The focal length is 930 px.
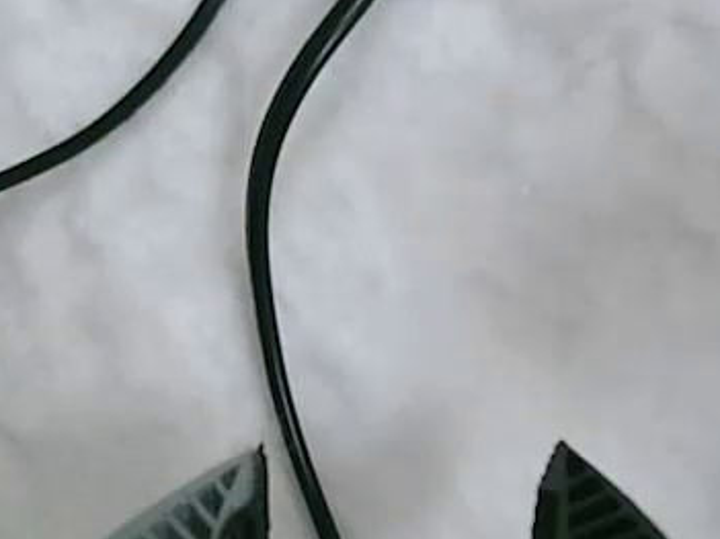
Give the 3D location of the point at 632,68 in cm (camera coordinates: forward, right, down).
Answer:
(13.2, 3.7, -2.7)

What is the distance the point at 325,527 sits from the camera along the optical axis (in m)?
0.136

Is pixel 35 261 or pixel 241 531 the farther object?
pixel 35 261

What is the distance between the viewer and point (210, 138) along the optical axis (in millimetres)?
140

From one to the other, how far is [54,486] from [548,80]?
0.317 feet

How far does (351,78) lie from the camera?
0.136 m

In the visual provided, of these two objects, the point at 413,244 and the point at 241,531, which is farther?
the point at 413,244

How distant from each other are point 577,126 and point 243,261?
0.169 ft

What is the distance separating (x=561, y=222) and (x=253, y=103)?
48mm

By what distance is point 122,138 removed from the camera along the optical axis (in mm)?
141

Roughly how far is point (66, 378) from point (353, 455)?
0.153ft

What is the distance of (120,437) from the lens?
142 mm

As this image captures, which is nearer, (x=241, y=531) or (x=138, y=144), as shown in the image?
(x=241, y=531)

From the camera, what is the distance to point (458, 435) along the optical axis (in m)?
0.136

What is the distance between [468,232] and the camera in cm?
13.5

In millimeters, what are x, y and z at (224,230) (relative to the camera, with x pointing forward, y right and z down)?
(140, -20, -6)

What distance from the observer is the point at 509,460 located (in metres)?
0.135

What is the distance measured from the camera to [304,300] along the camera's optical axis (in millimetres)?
138

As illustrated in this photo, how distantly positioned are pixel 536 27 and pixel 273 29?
0.038m

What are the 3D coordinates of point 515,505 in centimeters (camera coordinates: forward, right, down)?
(13.5, 2.2, 3.4)
